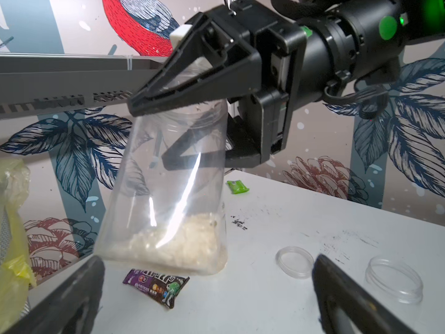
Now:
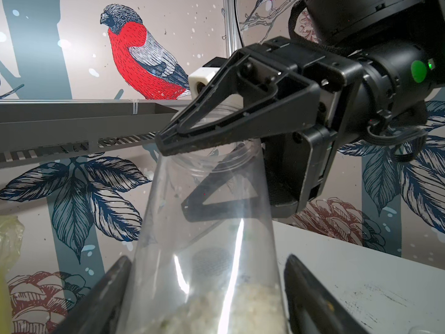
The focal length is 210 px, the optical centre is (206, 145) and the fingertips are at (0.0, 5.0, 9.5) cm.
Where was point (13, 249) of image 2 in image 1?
[22, 189]
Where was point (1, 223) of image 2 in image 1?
[8, 163]
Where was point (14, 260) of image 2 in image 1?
[24, 197]
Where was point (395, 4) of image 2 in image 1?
out of view
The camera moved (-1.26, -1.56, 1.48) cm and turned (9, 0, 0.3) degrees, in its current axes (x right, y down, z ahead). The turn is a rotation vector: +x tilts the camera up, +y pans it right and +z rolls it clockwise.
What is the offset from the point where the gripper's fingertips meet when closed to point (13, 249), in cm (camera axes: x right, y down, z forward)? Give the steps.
Match in image 1: (22, 189)
Lens distortion: small, but non-square pixels can throw off triangulation
Depth by eye ≈ 21.6 cm
Right of the camera ≈ -20.0 cm
Down from the camera ≈ 10.1 cm
Offset = (right, down, depth) − fingertips = (-20.0, 10.1, 21.6) − (0.0, 5.0, 9.5) = (-20.0, 5.1, 12.1) cm
Would the fingertips close on that exact spot? no
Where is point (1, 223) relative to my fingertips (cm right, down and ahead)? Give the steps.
Match in image 1: (8, 163)
Lens distortion: small, but non-square pixels can throw off triangulation
Depth by eye ≈ 19.7 cm
Right of the camera ≈ -19.4 cm
Down from the camera ≈ 7.0 cm
Offset = (right, down, depth) − fingertips = (-19.4, 7.0, 19.7) − (0.0, 5.0, 9.5) = (-19.4, 2.0, 10.2) cm
Would the fingertips close on that exact spot? no
